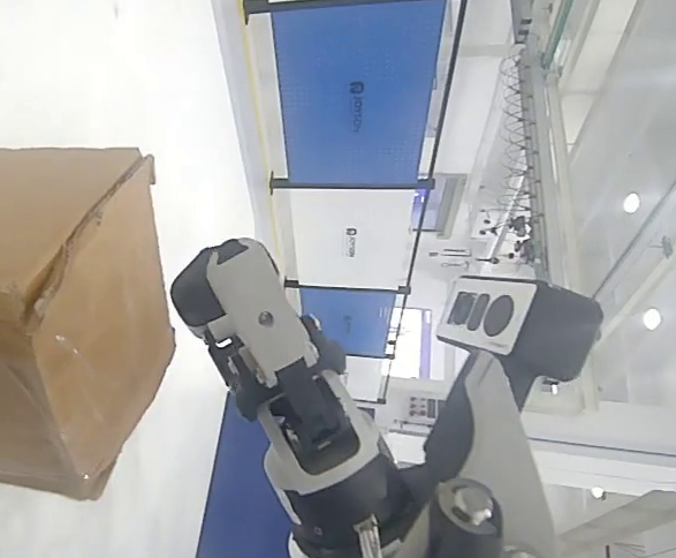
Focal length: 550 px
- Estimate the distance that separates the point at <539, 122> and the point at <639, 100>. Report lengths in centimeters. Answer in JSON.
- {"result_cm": 86.9}
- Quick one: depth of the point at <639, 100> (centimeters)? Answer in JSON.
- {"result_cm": 620.6}
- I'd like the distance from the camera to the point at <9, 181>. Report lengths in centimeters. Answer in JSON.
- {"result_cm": 14.7}
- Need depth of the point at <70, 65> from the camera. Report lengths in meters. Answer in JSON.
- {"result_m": 0.267}
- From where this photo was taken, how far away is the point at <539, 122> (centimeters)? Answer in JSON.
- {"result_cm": 660.5}
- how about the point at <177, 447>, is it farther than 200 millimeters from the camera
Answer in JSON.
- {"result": true}
